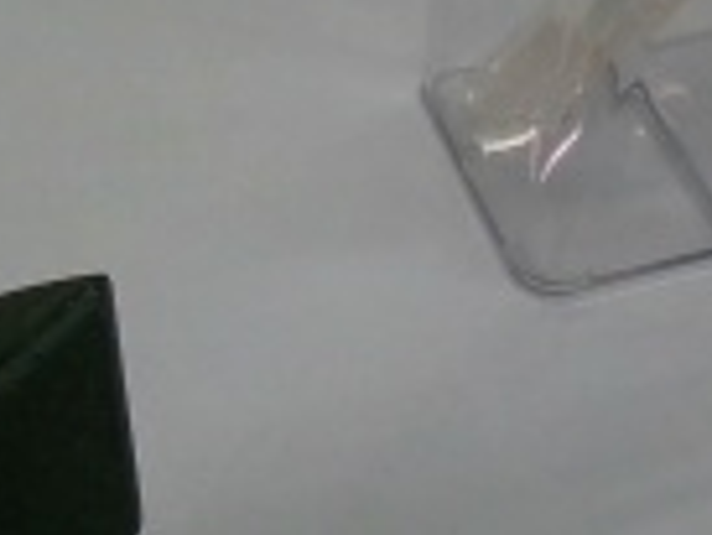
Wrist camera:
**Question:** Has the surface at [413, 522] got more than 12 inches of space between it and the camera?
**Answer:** no

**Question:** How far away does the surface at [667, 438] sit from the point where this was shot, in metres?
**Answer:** 0.175 metres

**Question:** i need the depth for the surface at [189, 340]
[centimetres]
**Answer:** 18.5 centimetres

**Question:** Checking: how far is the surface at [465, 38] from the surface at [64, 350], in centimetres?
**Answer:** 12.3 centimetres

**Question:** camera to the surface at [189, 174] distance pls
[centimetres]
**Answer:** 20.7 centimetres

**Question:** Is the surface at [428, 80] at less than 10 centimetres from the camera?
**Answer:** no

